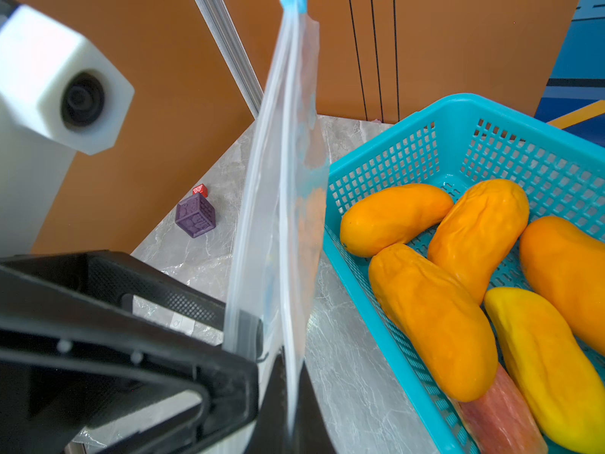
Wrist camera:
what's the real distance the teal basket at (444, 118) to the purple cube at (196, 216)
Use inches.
17.1
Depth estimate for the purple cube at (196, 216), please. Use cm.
48.0
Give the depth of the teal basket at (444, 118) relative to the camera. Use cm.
35.2
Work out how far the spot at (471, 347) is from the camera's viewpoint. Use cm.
19.8
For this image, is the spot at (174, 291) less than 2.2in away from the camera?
No.
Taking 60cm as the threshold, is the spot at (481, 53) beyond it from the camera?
No.
